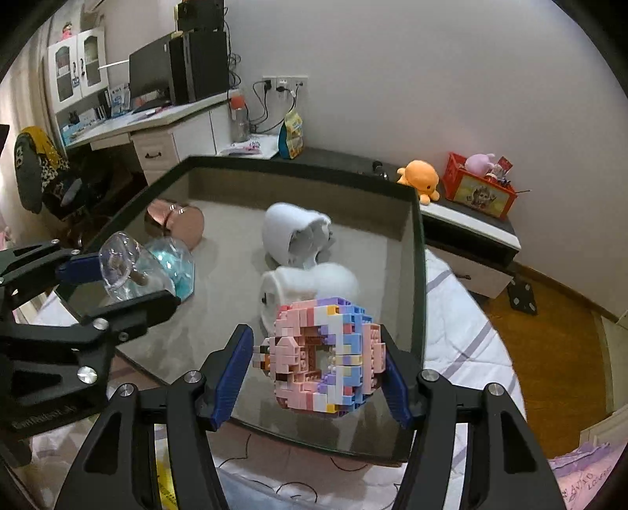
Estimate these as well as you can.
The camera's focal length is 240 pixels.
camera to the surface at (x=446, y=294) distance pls Depth: 19.7 cm.
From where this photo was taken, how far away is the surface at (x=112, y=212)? About 145.8 cm from the camera.
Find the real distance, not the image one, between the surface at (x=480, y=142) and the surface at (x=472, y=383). Close to 117.0 cm.
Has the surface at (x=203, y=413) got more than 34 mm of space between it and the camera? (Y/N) Y
